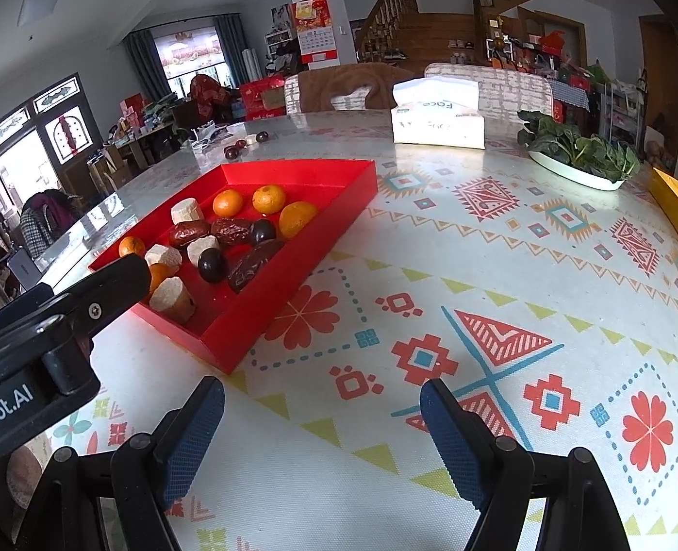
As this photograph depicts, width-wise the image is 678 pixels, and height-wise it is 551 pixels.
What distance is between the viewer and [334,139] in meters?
0.494

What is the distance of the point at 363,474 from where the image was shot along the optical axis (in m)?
0.113

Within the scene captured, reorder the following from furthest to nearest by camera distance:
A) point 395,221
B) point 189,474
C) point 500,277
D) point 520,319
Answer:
point 395,221
point 500,277
point 520,319
point 189,474

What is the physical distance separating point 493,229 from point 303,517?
9.83 inches

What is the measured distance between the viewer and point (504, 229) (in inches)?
9.12

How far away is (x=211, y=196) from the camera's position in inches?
14.98

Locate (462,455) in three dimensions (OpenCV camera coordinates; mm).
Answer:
(36, 50, 68)

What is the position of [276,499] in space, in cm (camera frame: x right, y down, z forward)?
(-2.7, 10.3, 10.6)

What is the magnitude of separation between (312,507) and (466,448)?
0.081 m

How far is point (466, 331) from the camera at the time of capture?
164 millimetres

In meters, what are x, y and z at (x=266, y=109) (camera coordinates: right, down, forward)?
(-0.673, -1.624, 2.509)

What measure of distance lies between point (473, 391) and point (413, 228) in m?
0.151

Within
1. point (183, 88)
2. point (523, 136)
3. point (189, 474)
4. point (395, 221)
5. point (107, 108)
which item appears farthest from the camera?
point (183, 88)

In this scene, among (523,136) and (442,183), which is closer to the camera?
(442,183)

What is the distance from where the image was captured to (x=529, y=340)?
0.149 metres

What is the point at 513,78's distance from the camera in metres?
0.634

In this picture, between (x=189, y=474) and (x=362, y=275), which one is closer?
(x=189, y=474)

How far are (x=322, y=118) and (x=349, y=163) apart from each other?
481 millimetres

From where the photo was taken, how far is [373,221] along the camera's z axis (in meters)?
0.266

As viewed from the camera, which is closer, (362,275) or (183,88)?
(362,275)

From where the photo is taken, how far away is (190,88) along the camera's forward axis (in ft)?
9.308

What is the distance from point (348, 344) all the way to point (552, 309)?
5.49 inches

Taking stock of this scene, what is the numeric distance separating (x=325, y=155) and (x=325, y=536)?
17.77 inches
